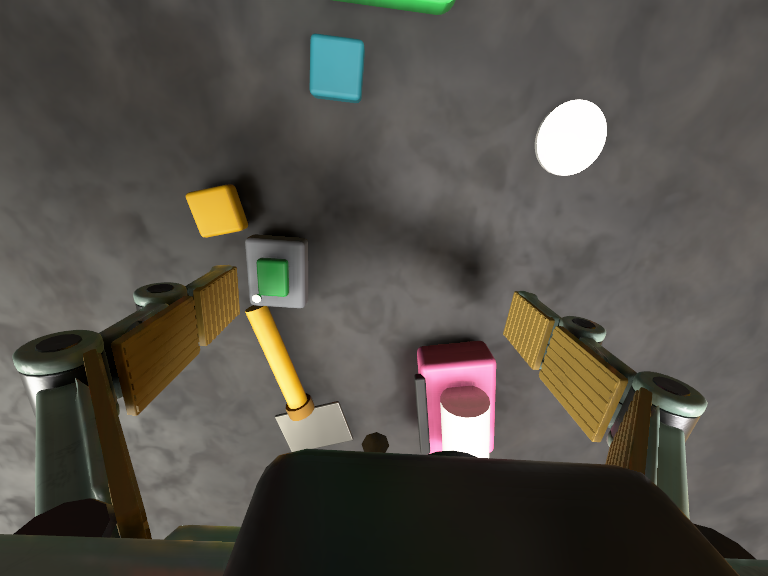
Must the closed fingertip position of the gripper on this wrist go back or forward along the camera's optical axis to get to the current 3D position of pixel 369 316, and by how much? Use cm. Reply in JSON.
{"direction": "forward", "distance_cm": 4.1}

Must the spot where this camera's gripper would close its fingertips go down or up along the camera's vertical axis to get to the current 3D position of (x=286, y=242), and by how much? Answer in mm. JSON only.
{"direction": "up", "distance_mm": 39}

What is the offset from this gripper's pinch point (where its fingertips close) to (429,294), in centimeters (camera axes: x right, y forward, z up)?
(3.9, 3.5, 0.4)

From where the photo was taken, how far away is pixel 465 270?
234 mm

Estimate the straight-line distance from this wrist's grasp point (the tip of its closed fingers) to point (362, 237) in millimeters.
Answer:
50

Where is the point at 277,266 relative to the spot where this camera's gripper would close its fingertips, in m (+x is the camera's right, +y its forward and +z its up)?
(-0.066, 0.001, 0.023)

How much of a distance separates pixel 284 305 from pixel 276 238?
48 mm

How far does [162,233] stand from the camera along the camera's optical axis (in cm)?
22.1

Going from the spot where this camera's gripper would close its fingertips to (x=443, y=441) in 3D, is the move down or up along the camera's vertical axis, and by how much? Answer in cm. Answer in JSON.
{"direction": "down", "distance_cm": 10.3}

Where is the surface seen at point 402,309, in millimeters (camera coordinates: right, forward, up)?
(14, 244, -17)

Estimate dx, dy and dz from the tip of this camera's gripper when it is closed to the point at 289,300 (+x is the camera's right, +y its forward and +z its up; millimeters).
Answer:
(-63, 18, 0)

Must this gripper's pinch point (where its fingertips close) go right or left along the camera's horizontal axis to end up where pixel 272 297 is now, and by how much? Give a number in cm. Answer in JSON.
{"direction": "left", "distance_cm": 7.5}

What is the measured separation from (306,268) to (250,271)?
0.038m

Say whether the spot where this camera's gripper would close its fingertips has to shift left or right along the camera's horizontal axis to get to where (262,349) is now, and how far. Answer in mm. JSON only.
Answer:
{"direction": "left", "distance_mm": 89}

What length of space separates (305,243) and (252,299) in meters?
0.052

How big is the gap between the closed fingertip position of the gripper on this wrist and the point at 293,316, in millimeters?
79

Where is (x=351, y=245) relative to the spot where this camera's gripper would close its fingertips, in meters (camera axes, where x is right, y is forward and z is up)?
(-0.019, 0.021, 0.039)

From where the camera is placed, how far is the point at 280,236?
0.218 meters

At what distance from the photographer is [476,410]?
209mm

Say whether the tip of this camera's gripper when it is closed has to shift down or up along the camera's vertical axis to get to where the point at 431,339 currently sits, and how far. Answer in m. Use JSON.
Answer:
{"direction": "down", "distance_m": 0.033}
